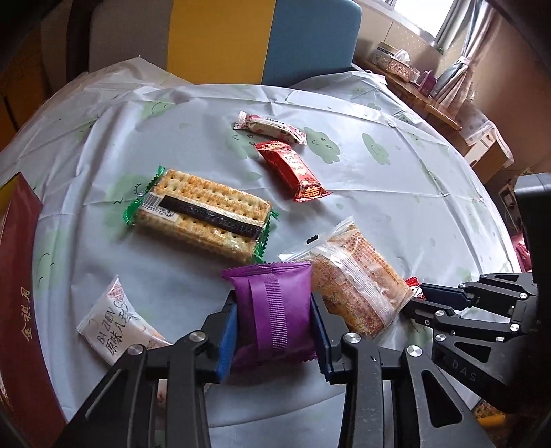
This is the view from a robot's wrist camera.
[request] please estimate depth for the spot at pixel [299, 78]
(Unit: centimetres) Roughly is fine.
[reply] 66
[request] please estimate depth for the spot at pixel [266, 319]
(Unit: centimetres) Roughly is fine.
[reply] 9
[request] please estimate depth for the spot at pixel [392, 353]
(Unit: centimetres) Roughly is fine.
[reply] 7
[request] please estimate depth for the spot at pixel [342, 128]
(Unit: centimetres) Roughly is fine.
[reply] 27
